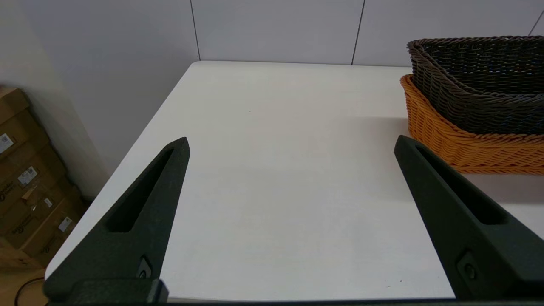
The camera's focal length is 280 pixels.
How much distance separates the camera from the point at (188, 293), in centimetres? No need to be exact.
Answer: The distance between the lens and the point at (188, 293) is 27 cm.
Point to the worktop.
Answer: (276, 169)
